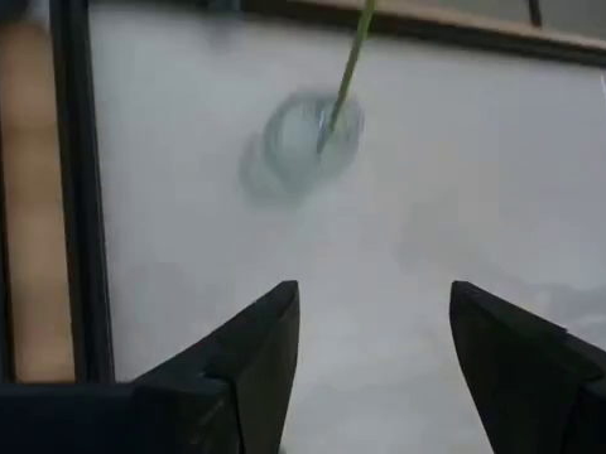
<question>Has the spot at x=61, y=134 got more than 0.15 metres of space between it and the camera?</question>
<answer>yes</answer>
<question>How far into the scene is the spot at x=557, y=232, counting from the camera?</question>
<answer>about 44.3 centimetres</answer>
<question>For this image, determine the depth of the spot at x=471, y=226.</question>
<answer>about 40.4 centimetres</answer>
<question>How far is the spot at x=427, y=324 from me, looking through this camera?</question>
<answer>about 37.5 centimetres</answer>
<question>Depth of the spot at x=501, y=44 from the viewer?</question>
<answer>about 43.5 centimetres</answer>
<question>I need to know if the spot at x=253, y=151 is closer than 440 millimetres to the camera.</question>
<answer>yes</answer>
